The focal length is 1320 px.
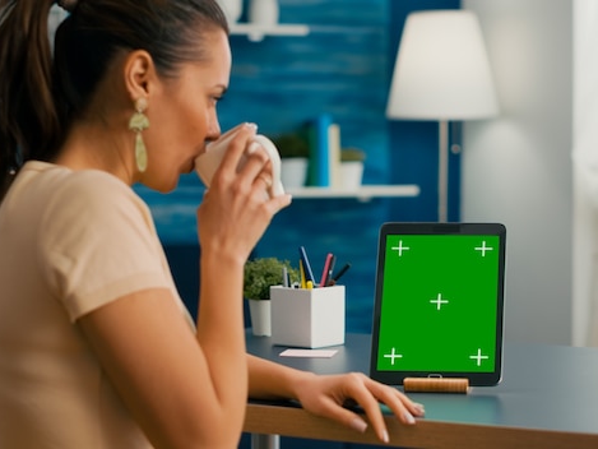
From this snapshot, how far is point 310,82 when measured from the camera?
15.9 feet

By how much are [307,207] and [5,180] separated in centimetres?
342

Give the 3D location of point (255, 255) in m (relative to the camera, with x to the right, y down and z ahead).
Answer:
(-0.12, 0.09, 3.66)

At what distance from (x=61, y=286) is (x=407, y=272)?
2.60ft

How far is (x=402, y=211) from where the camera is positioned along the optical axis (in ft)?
16.6

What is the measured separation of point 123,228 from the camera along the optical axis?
1.41 m

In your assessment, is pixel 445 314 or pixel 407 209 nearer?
pixel 445 314

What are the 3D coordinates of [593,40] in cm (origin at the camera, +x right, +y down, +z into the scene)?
(98, -61, 435)

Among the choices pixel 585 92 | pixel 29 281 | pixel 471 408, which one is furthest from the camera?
pixel 585 92

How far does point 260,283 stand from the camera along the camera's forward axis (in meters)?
2.55

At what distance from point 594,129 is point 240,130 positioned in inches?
113

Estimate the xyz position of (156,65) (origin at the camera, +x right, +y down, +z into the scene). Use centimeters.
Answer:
(-16, -18, 152)

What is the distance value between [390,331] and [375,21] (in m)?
3.04

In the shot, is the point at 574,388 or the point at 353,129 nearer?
the point at 574,388

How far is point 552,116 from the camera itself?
458 centimetres

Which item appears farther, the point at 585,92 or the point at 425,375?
the point at 585,92

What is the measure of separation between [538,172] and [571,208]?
0.22 metres

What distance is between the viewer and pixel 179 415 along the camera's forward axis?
4.65ft

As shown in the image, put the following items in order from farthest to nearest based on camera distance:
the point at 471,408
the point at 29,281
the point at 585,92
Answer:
the point at 585,92 > the point at 471,408 > the point at 29,281

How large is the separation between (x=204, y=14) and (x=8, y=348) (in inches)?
18.1

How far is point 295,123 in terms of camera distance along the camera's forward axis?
15.9 feet

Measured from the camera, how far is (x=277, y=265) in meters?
2.55

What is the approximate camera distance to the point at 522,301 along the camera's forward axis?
4.77 m
